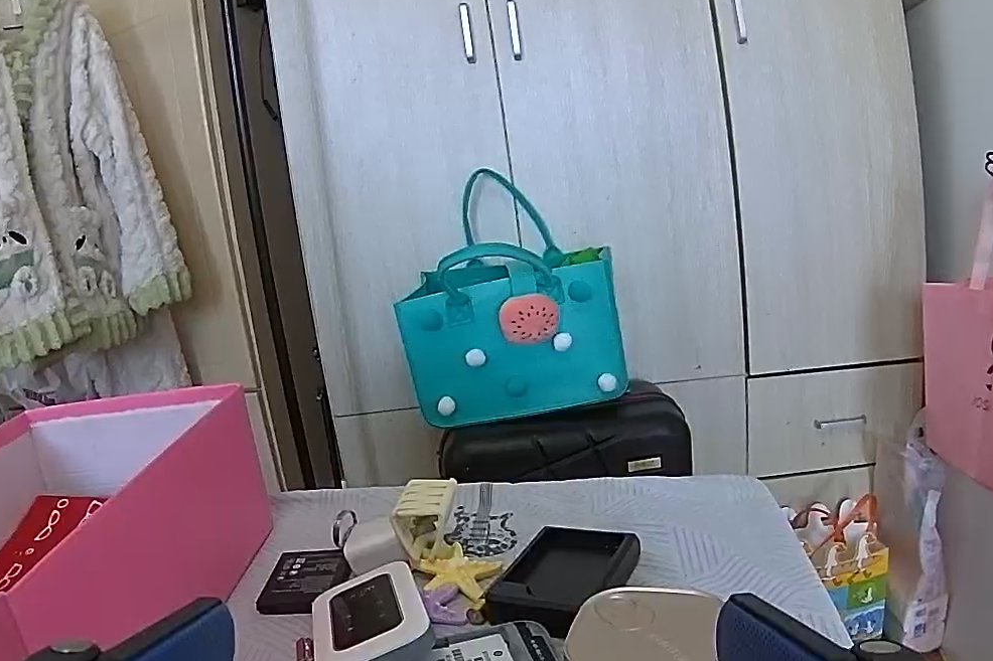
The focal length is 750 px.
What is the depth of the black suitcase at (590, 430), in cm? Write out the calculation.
Physical span ≈ 35.6 cm
Edge pixels: (441, 437), (688, 427)
Apparent span = √((688 − 441)² + (437 − 427)²) = 247 px
Distance = focal length × physical span ÷ apparent span = 750 × 35.6 ÷ 247 = 108.1 cm
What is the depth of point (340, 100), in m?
1.11
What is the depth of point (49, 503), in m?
0.52
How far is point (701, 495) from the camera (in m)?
0.50
